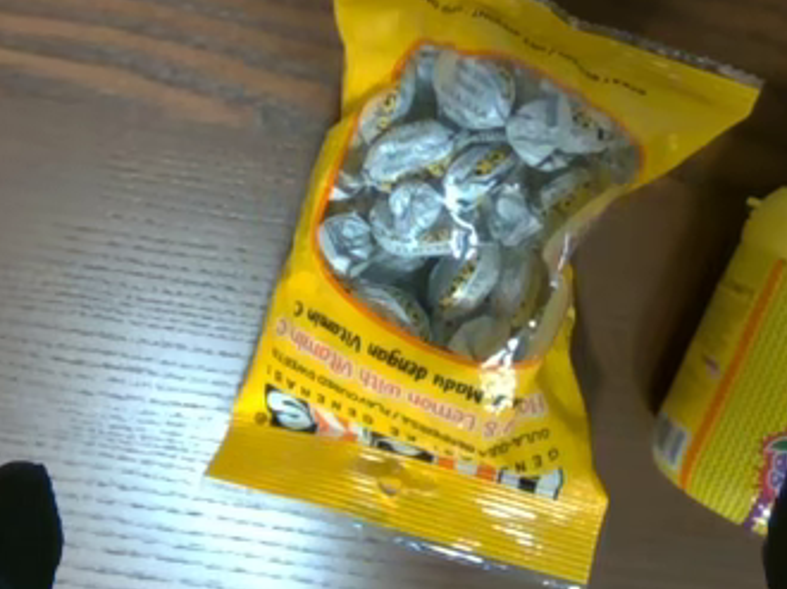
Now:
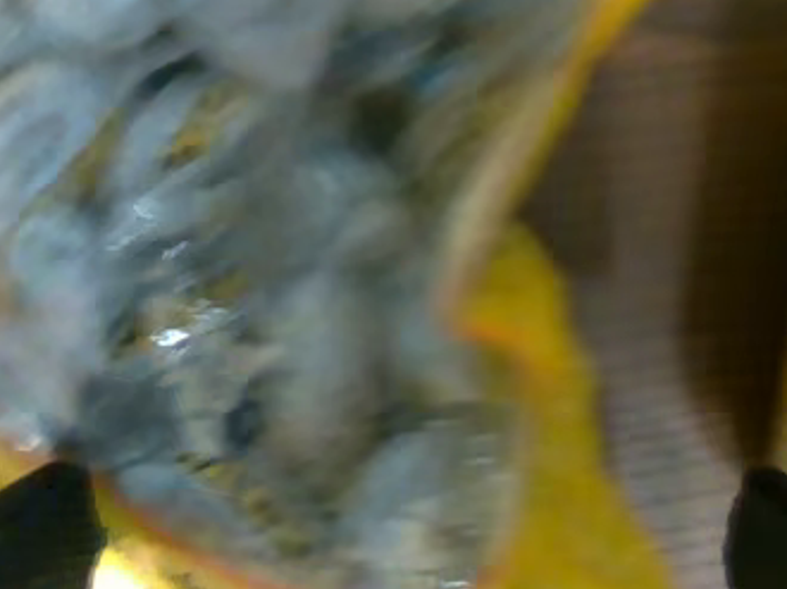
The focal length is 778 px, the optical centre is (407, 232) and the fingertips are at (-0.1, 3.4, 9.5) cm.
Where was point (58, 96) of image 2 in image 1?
[443, 137]
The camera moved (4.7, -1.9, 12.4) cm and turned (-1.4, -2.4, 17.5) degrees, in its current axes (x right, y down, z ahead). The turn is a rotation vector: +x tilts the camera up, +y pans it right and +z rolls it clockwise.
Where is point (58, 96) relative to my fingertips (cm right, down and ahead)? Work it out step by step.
Match in image 1: (443, 137)
Lens distortion: small
With the camera's turn undone = (443, 137) rotated by (1.4, 2.4, -17.5) degrees = (442, 106)
Parallax in x = 442 − 58 = 384 px
Pixels from centre = 442 − 407 = 35 px
Depth = (focal length × move right − pixels from centre × move ahead) / parallax = (778 × 4.7 − 35 × 12.4) / 384 = (3656.6 − 434) / 384 = 3222.6 / 384 = 8.4 cm
Right of the camera = (x − centre x) × depth / focal length = (58 − 407) × 8.4 / 778 = -3.8 cm
Down from the camera = (y − centre y) × depth / focal length = (96 − 232) × 8.4 / 778 = -1.5 cm
Offset = (right, down, depth) − fingertips = (-3.8, -1.5, 8.4) − (-0.1, 3.4, 9.5) = (-3.7, -4.9, -1.1) cm
Is that point where the fingertips would close? no
